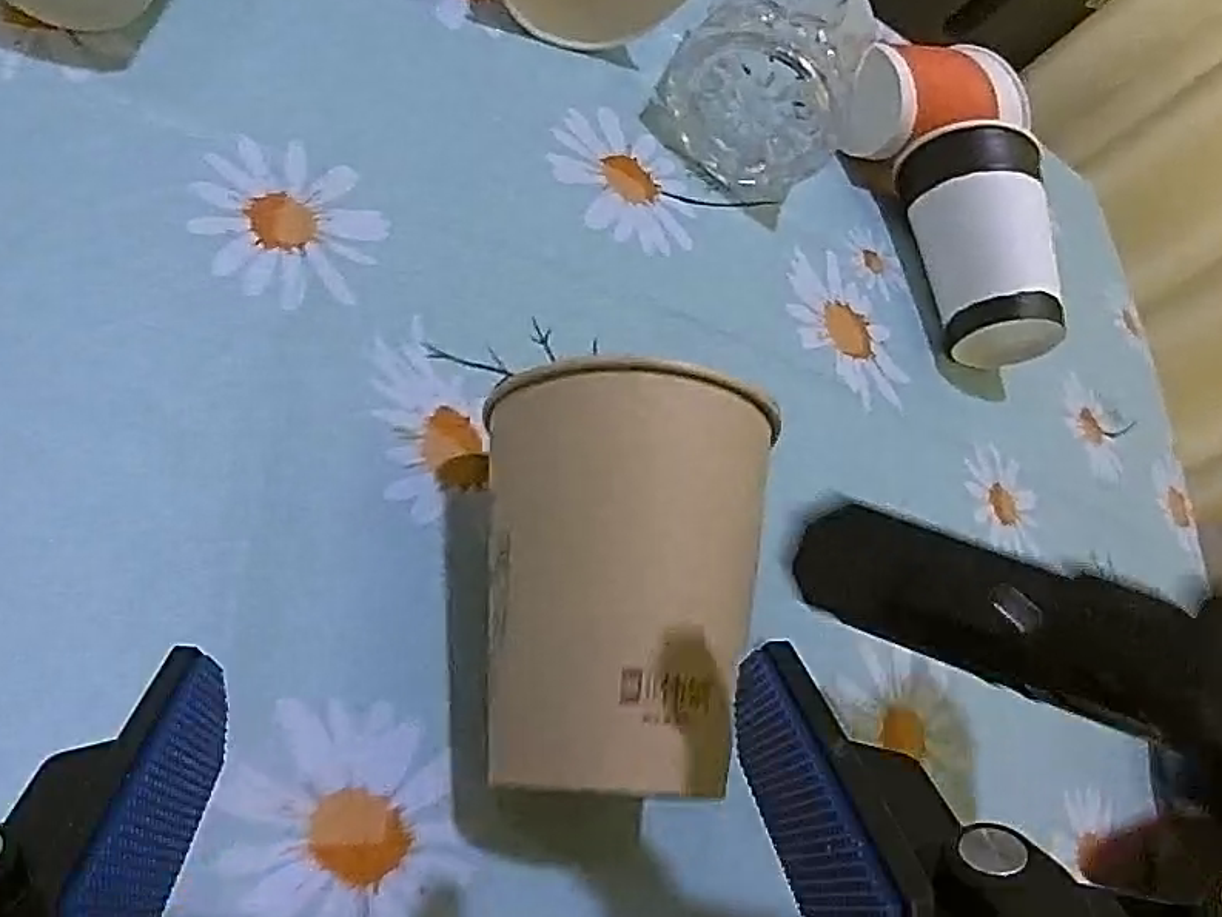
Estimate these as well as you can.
Query: Imagine a barrier running down the left edge of the frame. Which would be nearer to it sideways, the orange-banded cup at <939, 94> or the plain brown paper cup at <626, 580>?
Result: the plain brown paper cup
Query: Measuring horizontal pixel position from the image's left edge, is the orange-banded cup at <939, 94> farther from that edge than the plain brown paper cup at <626, 580>?
Result: yes
Query: Moving at the same steady speed straight from the camera, which could the gripper reach first, the plain brown paper cup at <626, 580> or the orange-banded cup at <939, 94>?
Result: the plain brown paper cup
